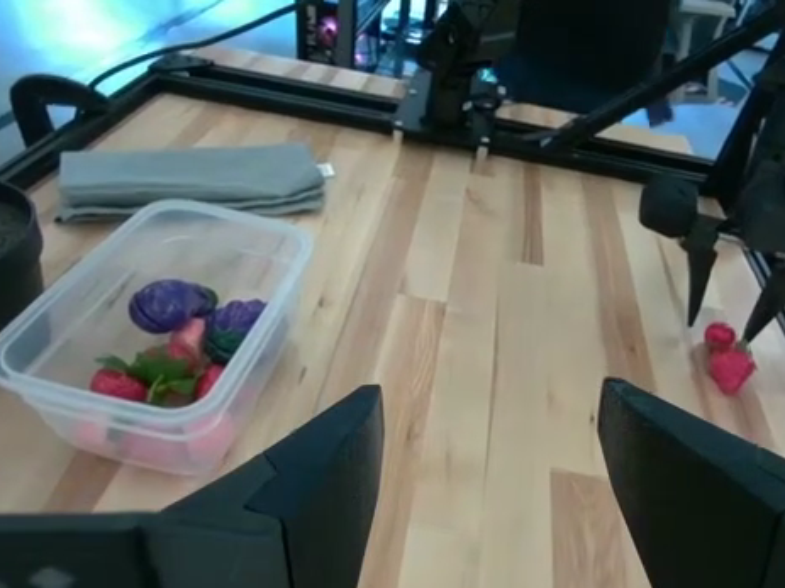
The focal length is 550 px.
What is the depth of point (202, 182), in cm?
53.3
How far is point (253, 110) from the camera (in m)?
0.693
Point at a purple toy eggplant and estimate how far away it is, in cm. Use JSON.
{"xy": [170, 302], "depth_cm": 36.3}
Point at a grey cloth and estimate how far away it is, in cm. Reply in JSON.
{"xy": [265, 178], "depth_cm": 55.5}
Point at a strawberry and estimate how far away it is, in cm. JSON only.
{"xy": [121, 382], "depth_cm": 33.3}
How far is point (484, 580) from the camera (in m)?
0.310
